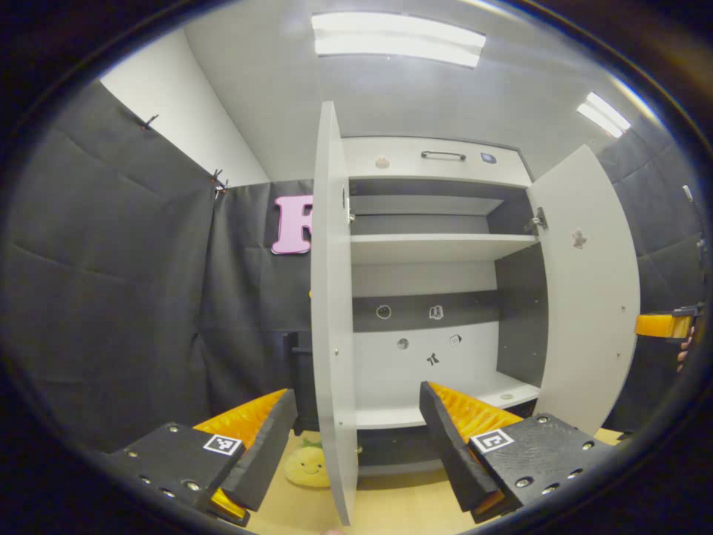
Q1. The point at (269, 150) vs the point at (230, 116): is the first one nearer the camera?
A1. nope

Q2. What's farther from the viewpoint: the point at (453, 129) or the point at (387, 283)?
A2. point at (453, 129)

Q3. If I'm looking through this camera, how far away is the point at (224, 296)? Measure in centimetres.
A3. 42.9

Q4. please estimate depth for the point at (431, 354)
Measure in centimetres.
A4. 31.3

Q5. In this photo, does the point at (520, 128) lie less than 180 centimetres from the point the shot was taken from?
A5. yep

